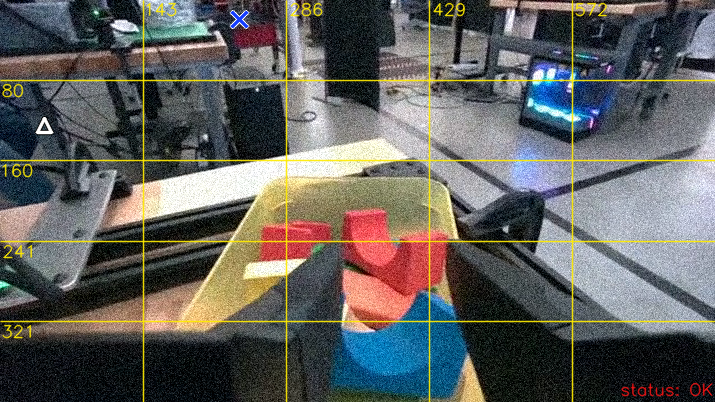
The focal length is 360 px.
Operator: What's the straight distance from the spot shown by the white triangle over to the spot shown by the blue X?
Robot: 277cm.
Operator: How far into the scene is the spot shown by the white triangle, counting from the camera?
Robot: 128cm.
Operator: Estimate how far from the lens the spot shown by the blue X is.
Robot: 358cm.
